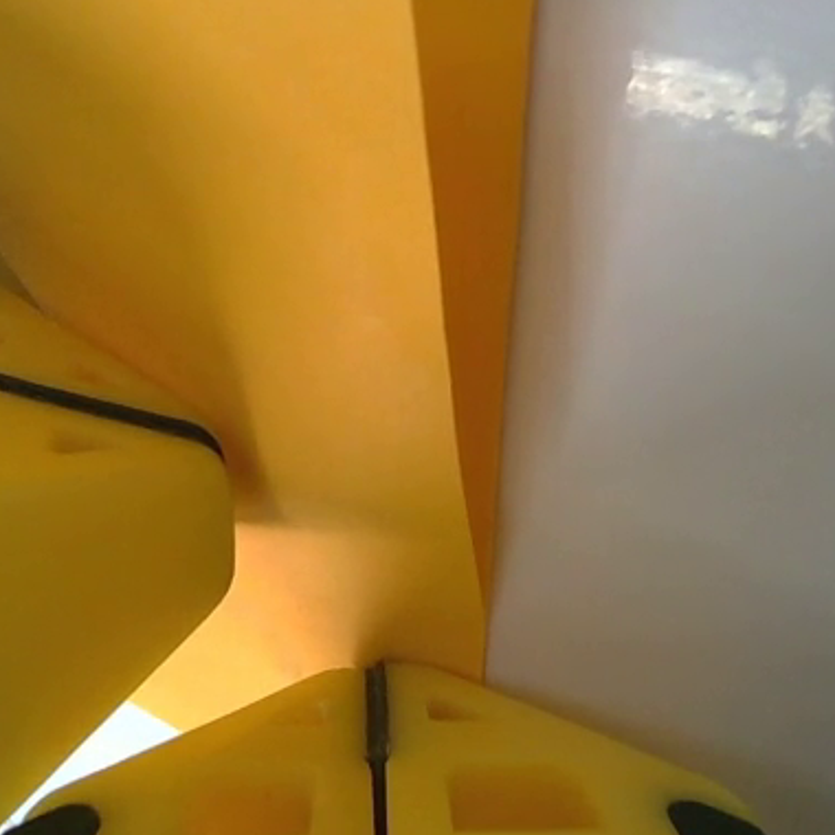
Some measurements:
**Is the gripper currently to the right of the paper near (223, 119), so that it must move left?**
yep

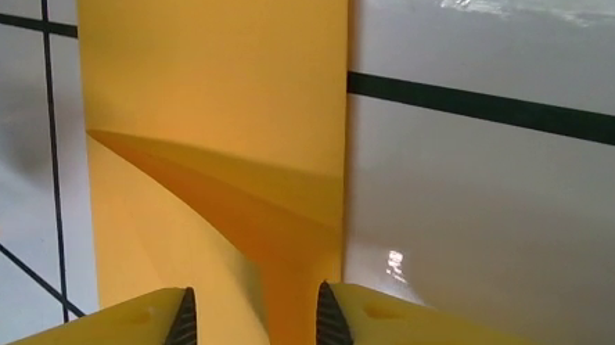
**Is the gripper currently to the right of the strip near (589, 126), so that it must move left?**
nope

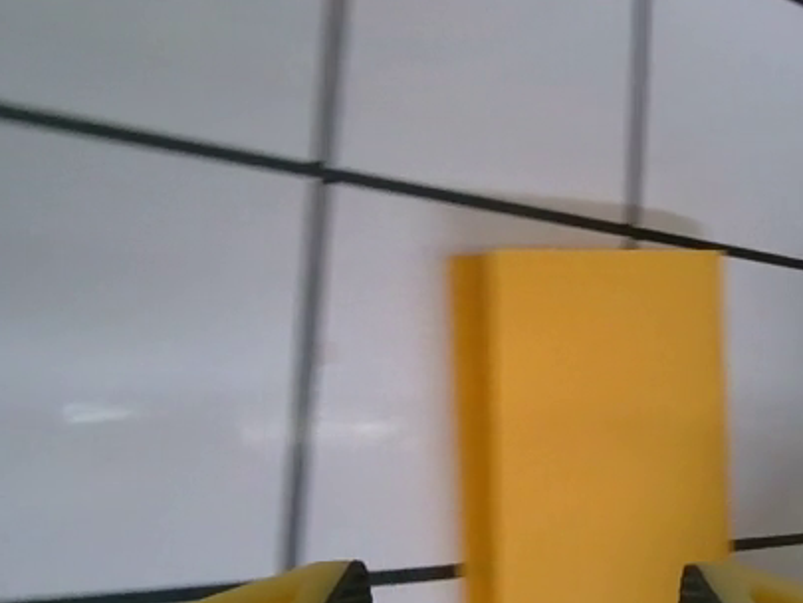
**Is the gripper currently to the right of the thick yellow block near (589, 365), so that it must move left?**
nope

